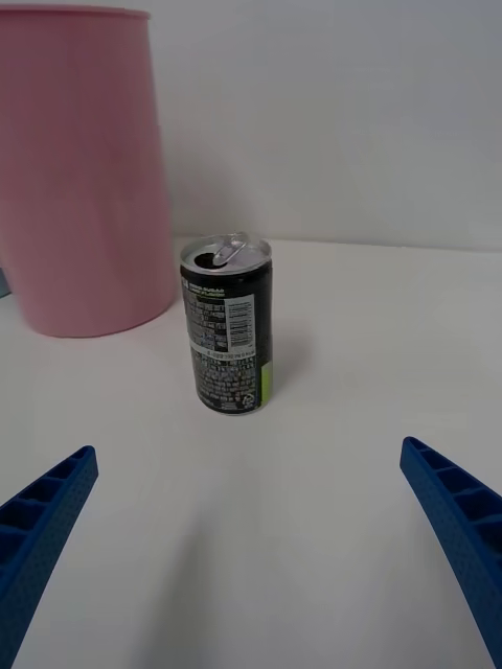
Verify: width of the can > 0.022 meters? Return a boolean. True
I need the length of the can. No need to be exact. ~0.11 meters
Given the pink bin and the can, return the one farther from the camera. The pink bin
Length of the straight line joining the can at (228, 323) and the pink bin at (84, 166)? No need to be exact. ~0.16 meters
